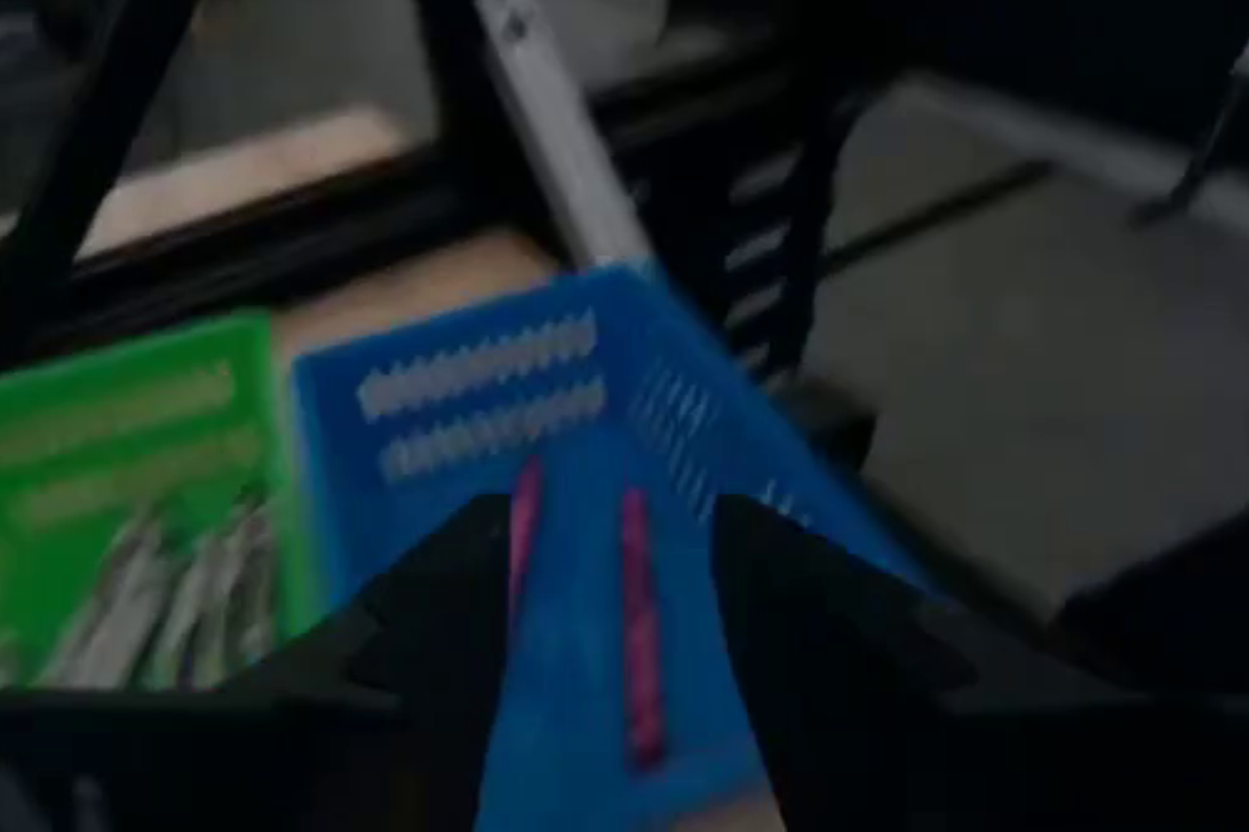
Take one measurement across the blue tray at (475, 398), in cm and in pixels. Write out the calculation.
Physical span ≈ 14.9 cm
Edge pixels: (436, 316), (756, 783)
Span in the image = √((756 - 436)² + (783 - 316)²) = 566 px
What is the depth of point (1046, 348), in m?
1.499
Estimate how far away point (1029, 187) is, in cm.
191.6
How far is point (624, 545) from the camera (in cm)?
23.7
